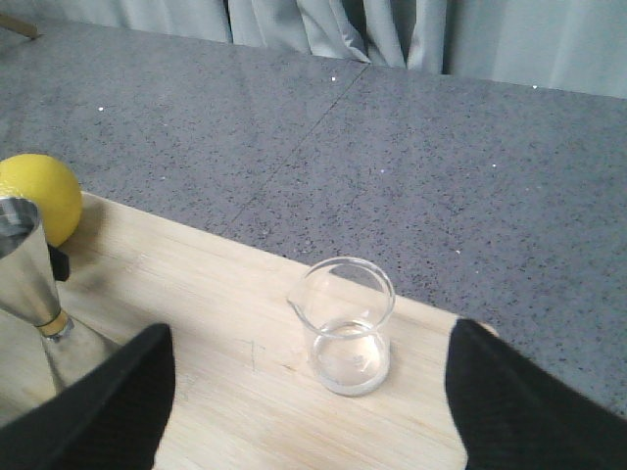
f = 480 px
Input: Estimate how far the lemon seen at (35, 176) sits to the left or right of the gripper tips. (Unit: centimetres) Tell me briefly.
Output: Probably 18.9 centimetres left.
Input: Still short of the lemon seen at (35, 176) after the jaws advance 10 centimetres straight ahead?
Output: Yes
